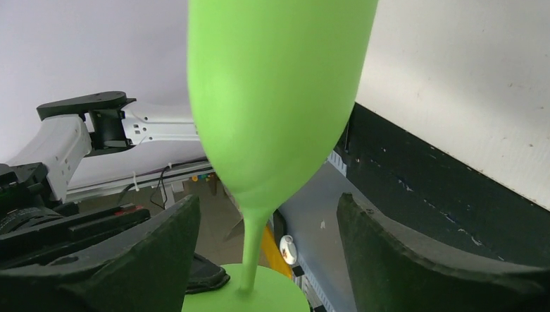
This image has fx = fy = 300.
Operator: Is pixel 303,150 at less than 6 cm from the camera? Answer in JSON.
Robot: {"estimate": false}
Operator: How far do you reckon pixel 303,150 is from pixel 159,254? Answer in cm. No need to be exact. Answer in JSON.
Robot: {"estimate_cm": 7}
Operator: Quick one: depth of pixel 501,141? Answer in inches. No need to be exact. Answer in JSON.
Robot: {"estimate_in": 10}
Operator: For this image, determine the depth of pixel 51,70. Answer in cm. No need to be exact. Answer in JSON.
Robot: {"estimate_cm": 64}
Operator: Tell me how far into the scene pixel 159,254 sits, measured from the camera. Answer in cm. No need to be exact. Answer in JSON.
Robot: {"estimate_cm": 9}
